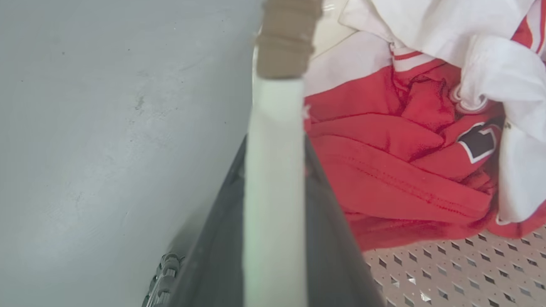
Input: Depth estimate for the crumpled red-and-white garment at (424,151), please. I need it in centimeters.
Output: approximately 21.3 centimeters
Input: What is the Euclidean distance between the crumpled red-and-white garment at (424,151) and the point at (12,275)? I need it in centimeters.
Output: approximately 32.8 centimeters
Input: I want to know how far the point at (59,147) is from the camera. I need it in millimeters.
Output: approximately 228 millimeters
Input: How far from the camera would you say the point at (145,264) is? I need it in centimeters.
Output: approximately 26.2 centimeters
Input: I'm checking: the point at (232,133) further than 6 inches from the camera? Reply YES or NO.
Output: YES
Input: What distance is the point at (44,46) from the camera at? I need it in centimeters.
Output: approximately 20.8 centimeters
